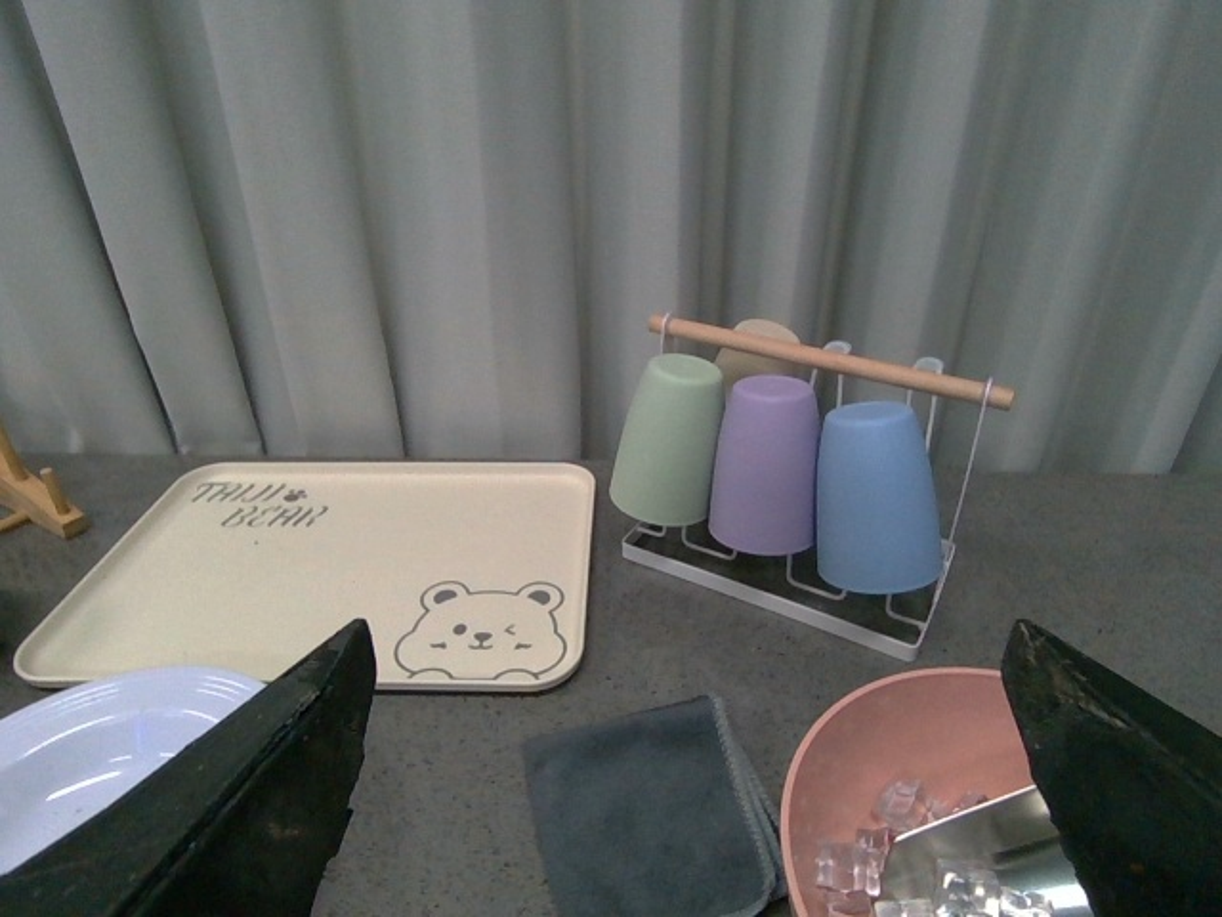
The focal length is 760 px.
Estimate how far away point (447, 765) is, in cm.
44.1
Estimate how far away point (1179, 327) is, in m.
0.66
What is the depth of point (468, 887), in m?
0.38
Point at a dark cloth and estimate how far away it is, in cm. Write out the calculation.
Location: (650, 805)
Edge pixels: (540, 851), (766, 796)
Apparent size = √((766 − 540)² + (851 − 796)²) = 233 px
Physical size ≈ 12.3 cm
Depth = focal length × physical size / apparent size = 760 × 12.3 / 233 = 40.1 cm
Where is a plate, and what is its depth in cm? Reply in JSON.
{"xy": [96, 763], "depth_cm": 42.3}
